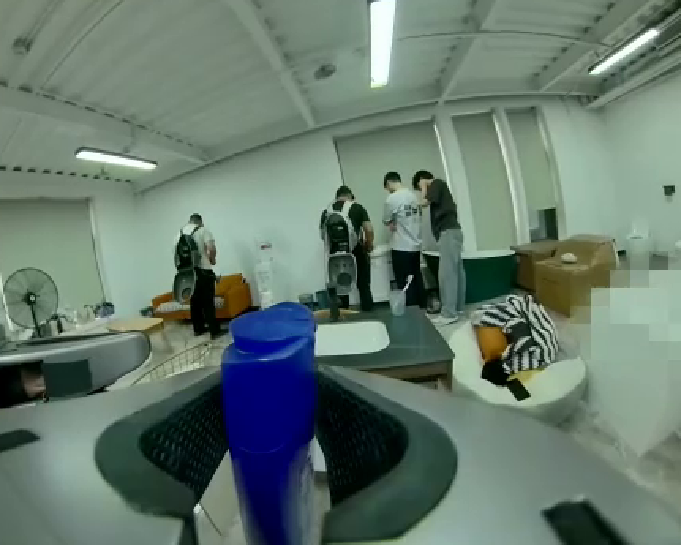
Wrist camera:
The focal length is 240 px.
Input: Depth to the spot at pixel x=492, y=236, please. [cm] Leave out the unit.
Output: 334.2
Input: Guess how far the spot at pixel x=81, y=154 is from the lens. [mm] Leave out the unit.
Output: 1335
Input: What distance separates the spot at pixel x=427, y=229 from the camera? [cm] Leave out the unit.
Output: 338.8
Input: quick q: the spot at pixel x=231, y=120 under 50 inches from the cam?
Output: No.
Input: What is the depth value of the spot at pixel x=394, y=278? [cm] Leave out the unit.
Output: 304.4
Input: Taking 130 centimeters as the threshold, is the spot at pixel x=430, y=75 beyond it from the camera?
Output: Yes.
